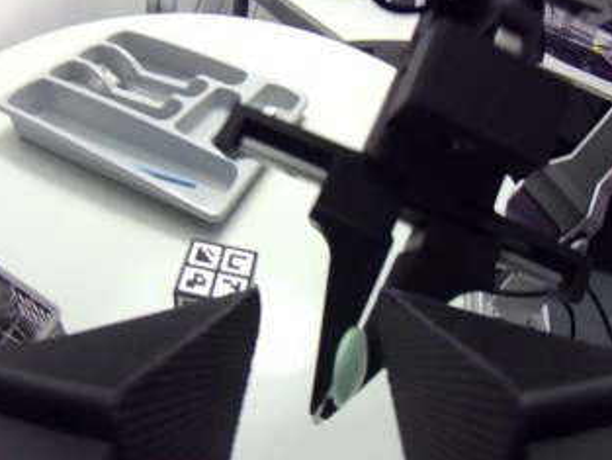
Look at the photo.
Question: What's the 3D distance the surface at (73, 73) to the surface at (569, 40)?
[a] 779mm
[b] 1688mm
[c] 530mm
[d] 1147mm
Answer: [b]

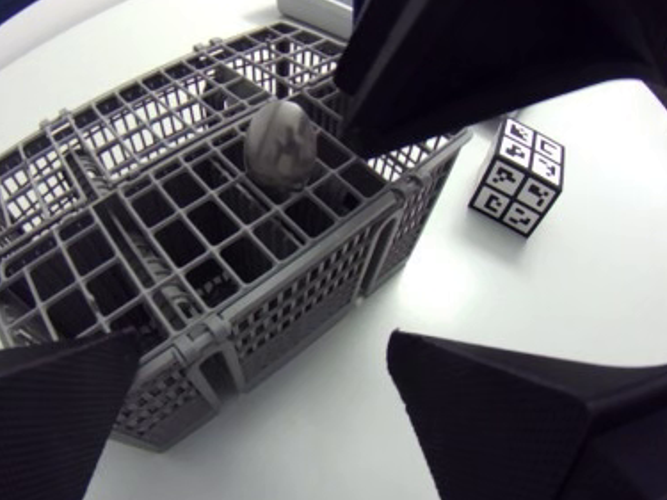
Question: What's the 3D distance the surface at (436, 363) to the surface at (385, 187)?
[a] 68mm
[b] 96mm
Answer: [b]

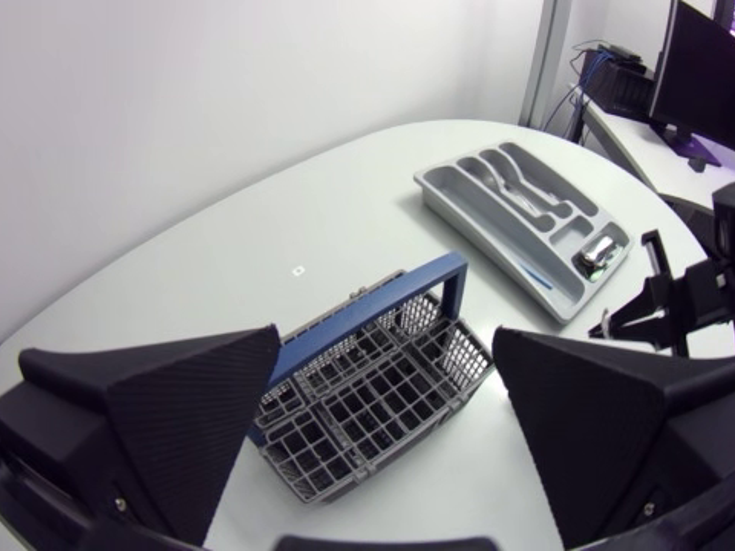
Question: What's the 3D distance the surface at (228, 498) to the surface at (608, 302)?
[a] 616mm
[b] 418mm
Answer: [a]

